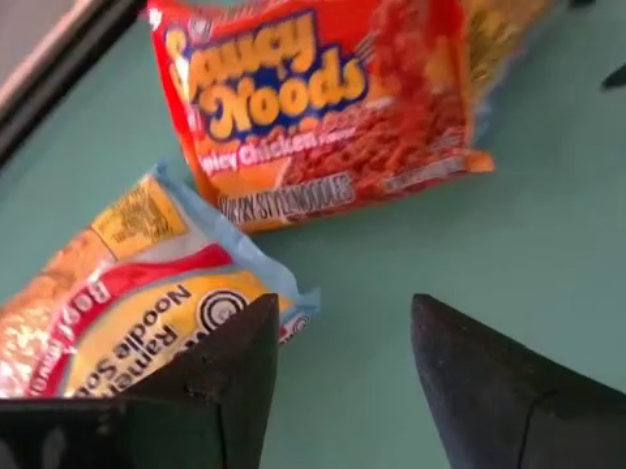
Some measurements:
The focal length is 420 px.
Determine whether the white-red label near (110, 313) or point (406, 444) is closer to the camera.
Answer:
The white-red label near (110, 313).
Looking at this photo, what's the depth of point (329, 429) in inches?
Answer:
~9.0 in.
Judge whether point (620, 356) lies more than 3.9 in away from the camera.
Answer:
Yes.
